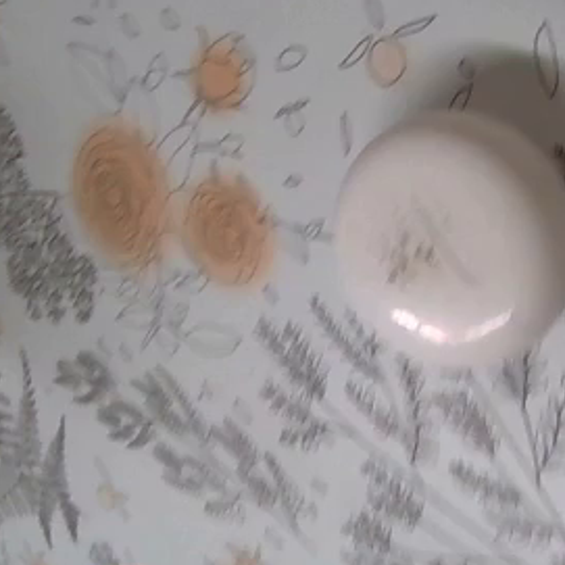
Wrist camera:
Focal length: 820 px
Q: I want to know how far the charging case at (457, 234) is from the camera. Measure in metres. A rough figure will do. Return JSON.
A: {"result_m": 0.14}
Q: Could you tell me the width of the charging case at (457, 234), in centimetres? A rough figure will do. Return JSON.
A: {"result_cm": 5}
